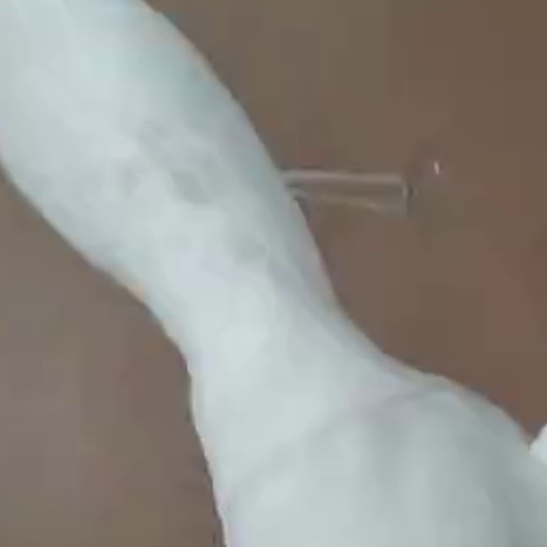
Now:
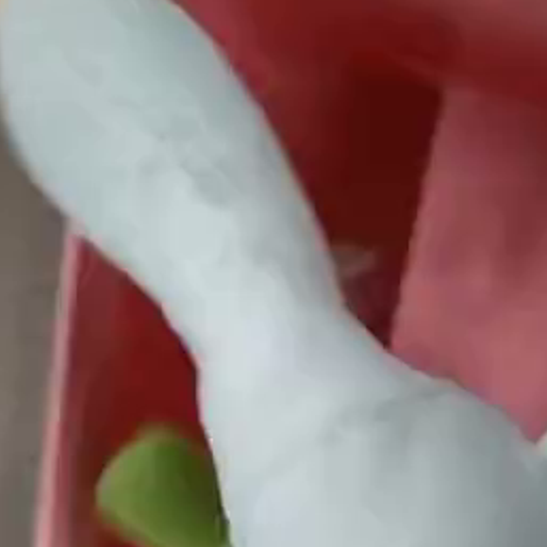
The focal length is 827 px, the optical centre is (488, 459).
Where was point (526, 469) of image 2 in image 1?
moved
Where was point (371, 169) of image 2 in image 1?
out of view
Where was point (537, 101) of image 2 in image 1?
out of view
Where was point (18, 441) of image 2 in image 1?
out of view
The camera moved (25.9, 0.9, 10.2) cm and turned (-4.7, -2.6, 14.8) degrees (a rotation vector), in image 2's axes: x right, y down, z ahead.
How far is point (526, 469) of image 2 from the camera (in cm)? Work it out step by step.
In image 1: it moved, so can't triangulate
Estimated depth ≈ 13.7 cm
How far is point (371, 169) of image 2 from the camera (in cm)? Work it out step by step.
In image 1: out of view, so can't triangulate
Estimated depth ≈ 29.5 cm
